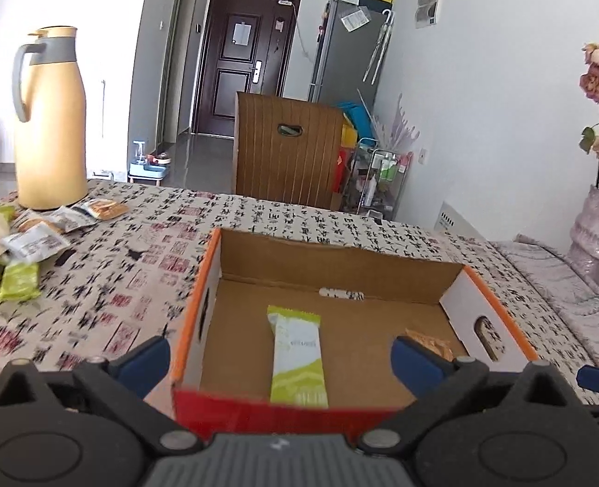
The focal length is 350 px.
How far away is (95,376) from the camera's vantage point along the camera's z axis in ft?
0.24

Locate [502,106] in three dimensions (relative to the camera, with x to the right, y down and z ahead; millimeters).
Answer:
(845, -569, 1178)

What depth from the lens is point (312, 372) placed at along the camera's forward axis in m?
0.28

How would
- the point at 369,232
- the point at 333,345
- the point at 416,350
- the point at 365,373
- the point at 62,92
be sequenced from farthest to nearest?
the point at 369,232 → the point at 62,92 → the point at 333,345 → the point at 365,373 → the point at 416,350

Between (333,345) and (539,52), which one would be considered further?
(539,52)

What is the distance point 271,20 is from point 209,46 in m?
0.89

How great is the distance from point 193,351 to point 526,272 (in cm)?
67.5

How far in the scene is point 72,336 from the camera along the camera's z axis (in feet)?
0.90

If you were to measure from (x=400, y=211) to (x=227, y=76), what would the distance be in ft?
10.94

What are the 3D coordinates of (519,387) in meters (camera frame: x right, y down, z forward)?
(0.056, 0.036, 0.069)

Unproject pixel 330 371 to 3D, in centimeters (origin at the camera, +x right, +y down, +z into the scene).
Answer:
(3.1, 12.3, 31.7)

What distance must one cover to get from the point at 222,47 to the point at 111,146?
2.50 metres

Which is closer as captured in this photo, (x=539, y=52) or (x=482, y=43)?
(x=539, y=52)

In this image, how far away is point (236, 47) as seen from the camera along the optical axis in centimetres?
405.2

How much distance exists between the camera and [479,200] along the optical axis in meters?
1.32

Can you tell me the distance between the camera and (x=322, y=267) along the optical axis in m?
0.42

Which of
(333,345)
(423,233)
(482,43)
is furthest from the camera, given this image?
(482,43)

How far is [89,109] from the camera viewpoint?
222.9 centimetres

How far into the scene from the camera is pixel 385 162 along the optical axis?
195.1 cm

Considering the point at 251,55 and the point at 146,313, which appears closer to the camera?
the point at 146,313

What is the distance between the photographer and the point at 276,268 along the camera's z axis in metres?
0.41

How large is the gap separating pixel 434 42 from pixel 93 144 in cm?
260.7

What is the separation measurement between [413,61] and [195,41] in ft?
9.41
